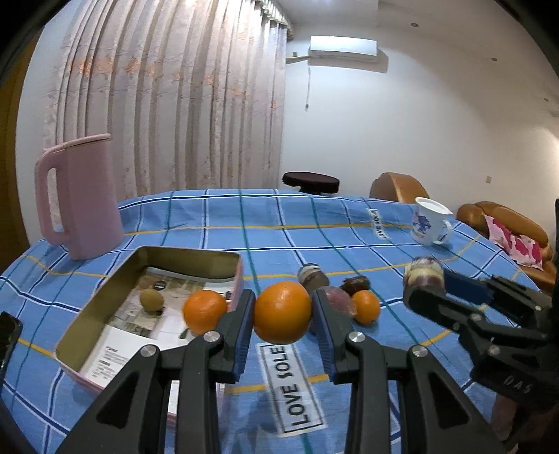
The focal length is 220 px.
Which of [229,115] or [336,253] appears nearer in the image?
[336,253]

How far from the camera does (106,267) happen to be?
0.26 m

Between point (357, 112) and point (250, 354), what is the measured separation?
274.5 cm

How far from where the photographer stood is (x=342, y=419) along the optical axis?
0.12 m

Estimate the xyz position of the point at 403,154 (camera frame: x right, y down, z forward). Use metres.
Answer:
(1.491, -1.064, 2.181)

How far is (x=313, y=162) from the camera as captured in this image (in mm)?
2569

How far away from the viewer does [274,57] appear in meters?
1.72

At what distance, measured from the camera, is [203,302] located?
0.19 meters

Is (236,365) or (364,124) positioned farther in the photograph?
(364,124)

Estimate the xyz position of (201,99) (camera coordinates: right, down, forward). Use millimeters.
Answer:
(-525, -930, 1118)

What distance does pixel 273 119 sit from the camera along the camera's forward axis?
2194mm

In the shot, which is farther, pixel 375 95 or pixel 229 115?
pixel 375 95

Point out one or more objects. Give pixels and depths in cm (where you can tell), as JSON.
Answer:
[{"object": "purplish fruit", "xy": [339, 299], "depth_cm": 19.6}, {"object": "pink jug", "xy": [82, 196]}, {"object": "dark wrinkled fruit", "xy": [355, 285], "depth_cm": 24.1}, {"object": "small greenish-brown fruit", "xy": [151, 299], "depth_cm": 20.0}, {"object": "open pink tin", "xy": [87, 314]}, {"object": "blue checked tablecloth", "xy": [245, 231], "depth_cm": 41.4}]

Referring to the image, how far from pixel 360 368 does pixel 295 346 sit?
0.471ft

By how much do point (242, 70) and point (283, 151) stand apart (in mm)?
1276

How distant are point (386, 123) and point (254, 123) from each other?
1569mm

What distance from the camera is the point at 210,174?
142.0cm

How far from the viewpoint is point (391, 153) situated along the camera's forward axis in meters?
2.23
